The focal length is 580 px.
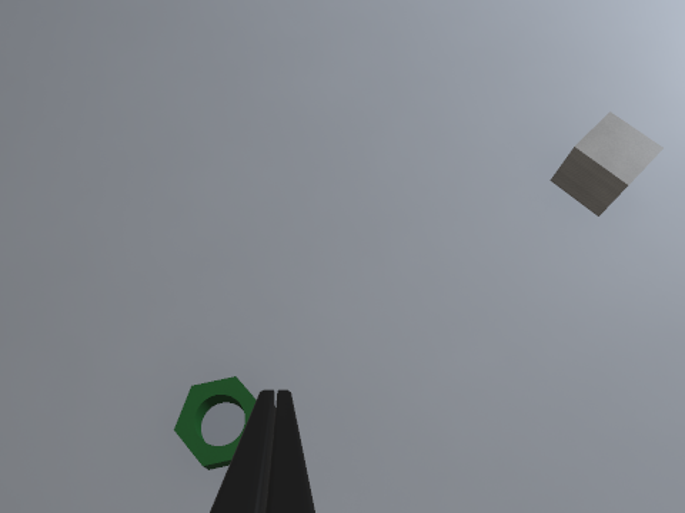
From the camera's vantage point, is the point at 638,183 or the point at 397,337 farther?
the point at 638,183

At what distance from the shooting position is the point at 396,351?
26.5cm

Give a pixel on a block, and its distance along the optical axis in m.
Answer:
(605,163), 0.279 m

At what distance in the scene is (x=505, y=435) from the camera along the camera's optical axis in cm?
25.3

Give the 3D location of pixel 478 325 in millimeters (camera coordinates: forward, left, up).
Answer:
(273, -63, -32)

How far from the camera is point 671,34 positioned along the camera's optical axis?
1.177ft

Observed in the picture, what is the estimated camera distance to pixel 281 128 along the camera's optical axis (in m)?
0.31

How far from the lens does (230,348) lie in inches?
10.26

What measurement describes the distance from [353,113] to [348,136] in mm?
16

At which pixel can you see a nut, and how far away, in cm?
(196, 415), 23.2 cm

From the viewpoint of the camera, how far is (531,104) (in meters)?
0.33

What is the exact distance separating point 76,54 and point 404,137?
19.5cm

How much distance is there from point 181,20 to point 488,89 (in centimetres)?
18.4

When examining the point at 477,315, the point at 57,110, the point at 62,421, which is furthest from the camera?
the point at 57,110

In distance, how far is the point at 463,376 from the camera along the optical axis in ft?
0.86

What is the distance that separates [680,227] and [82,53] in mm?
336

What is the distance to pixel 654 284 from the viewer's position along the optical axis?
0.29 meters

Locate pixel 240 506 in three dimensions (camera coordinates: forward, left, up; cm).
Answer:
(10.3, 1.8, -4.5)
